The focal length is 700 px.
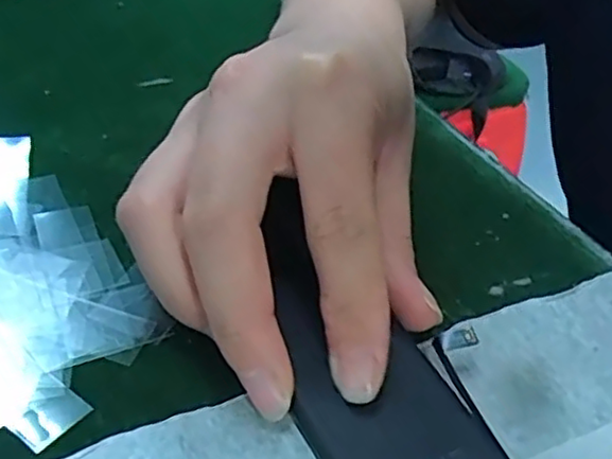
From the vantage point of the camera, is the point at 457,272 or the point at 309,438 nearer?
the point at 309,438

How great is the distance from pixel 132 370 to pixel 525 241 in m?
0.135

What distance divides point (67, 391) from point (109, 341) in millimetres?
18

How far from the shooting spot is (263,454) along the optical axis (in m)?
0.160

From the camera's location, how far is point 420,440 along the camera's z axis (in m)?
0.162

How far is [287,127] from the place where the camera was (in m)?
0.174

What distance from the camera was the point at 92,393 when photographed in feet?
0.550

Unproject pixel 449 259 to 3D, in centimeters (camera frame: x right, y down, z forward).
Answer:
(4.5, 0.9, 22.3)

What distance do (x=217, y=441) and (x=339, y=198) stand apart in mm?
64

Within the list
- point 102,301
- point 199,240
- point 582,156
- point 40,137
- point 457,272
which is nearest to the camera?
point 199,240

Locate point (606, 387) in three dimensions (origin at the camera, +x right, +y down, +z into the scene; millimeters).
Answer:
(79, 41, 187)

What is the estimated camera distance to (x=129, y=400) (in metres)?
0.167

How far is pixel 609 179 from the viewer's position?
26.9 cm

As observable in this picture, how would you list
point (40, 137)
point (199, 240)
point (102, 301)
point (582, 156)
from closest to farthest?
point (199, 240)
point (102, 301)
point (40, 137)
point (582, 156)

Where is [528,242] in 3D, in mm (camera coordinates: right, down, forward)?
(73, 4, 235)

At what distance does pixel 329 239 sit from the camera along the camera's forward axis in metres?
0.170

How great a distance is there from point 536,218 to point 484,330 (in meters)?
0.064

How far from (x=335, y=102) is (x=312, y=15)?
9.1cm

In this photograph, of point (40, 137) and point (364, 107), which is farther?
point (40, 137)

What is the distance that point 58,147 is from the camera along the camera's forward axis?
0.246 meters

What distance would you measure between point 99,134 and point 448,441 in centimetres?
16.5

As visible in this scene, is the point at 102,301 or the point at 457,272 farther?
the point at 457,272

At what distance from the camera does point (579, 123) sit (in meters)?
0.274
